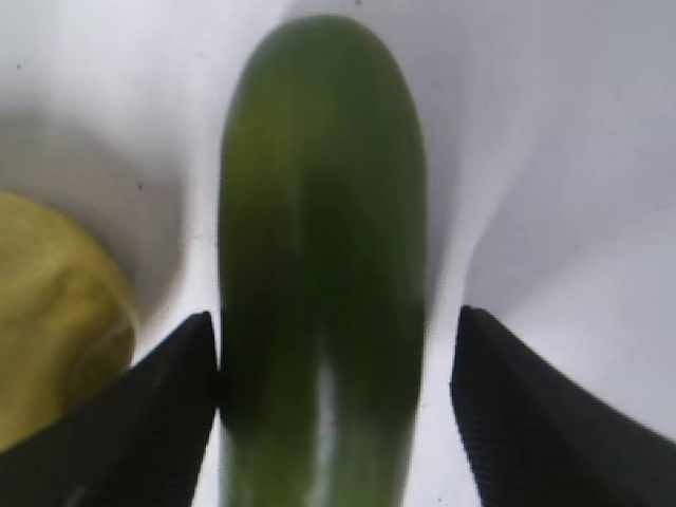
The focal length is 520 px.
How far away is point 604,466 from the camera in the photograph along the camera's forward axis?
6.3cm

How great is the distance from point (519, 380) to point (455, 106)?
59 mm

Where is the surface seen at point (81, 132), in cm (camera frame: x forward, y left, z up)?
(12.6, 6.2, 2.4)

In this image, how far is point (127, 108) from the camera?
122mm

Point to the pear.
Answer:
(53, 306)

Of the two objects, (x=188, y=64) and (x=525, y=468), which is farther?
(x=188, y=64)

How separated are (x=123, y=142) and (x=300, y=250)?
0.199 ft

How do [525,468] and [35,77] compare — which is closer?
[525,468]

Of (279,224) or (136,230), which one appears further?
(136,230)

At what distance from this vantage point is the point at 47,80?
0.122m

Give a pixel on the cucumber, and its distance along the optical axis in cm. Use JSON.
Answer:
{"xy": [322, 211], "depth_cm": 9.2}

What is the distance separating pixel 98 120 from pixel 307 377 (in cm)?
7.9

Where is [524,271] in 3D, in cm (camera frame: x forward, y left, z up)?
(12.4, -4.4, -0.9)

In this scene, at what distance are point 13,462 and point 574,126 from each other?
0.114 m

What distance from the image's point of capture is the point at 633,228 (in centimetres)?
11.7

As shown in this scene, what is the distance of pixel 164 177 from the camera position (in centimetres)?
12.7

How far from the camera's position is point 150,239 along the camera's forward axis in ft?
0.436

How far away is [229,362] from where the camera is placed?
0.105 metres

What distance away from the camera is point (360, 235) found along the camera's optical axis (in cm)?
9.4
